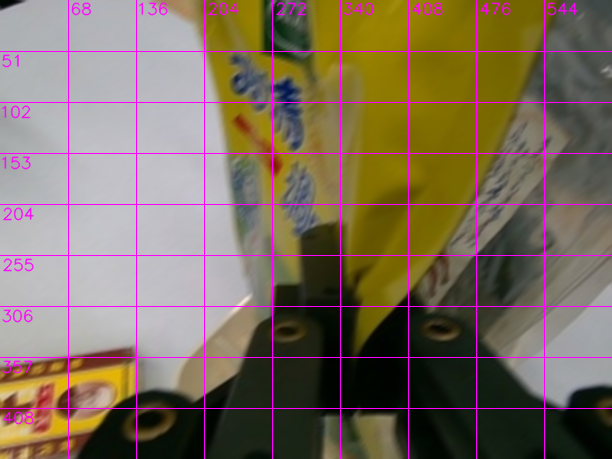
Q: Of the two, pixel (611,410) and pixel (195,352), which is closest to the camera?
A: Pixel (611,410).
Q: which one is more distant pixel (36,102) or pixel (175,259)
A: Pixel (36,102).
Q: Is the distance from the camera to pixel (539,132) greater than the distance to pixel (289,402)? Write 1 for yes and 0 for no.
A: 1
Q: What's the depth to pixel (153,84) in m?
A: Maybe 0.485 metres.
